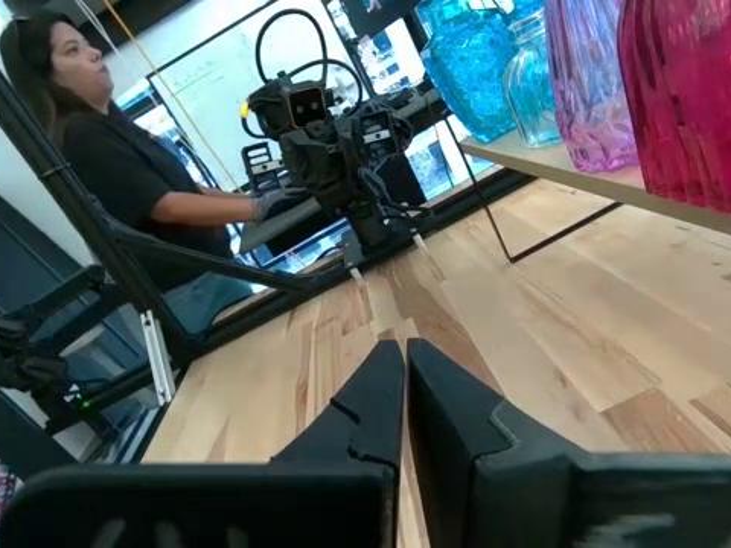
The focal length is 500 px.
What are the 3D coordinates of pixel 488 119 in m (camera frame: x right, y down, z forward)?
(0.109, -0.137, 0.440)

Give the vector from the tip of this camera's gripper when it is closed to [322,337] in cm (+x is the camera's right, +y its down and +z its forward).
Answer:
(-6.4, 6.2, 52.1)

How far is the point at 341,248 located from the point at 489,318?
426 millimetres

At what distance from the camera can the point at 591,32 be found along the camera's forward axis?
22.8 centimetres

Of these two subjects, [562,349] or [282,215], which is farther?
[282,215]

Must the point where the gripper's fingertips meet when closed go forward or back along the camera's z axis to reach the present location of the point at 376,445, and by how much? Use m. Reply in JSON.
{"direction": "back", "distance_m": 0.048}

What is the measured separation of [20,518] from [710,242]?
0.486 metres

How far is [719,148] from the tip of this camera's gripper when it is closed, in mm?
134

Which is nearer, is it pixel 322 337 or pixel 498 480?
pixel 498 480

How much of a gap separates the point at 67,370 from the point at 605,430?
865mm

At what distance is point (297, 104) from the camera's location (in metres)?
0.597

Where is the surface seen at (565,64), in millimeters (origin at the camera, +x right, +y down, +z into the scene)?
(98, -103, 243)

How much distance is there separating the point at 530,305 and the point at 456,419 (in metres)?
0.413

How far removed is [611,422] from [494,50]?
30.8 centimetres

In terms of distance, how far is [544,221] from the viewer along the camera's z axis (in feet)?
1.978

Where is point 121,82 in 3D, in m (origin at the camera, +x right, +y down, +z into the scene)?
(-1.639, -1.280, 3.248)

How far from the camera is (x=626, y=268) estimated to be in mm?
435

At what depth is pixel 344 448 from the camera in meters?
0.060

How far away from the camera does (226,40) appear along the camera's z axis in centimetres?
310.5

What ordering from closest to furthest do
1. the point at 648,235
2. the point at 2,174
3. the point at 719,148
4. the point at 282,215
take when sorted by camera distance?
the point at 719,148 < the point at 648,235 < the point at 282,215 < the point at 2,174

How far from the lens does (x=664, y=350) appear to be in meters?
0.332

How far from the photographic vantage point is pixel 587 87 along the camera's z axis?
0.240 metres

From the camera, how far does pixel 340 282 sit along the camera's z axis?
0.773 m

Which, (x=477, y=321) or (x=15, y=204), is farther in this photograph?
(x=15, y=204)

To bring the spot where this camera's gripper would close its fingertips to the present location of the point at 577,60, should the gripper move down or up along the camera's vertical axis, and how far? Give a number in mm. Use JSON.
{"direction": "up", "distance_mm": 121}

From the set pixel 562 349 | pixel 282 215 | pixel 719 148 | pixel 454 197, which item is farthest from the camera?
pixel 282 215

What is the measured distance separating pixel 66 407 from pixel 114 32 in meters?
3.134
